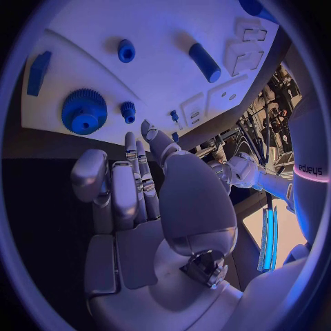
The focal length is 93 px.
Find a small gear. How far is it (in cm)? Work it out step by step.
Location: (129, 109)
Edge pixels: (128, 101), (128, 123)
Apparent size = 123 - 101 = 22 px
True size ~ 2.9 cm
Distance from the camera = focal length * true size / apparent size = 93 * 2.9 / 22 = 12.3 cm
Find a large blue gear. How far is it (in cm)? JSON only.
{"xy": [84, 111], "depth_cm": 7.9}
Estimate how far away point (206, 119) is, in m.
0.293
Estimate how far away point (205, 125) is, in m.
0.358
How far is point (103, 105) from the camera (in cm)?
9.6
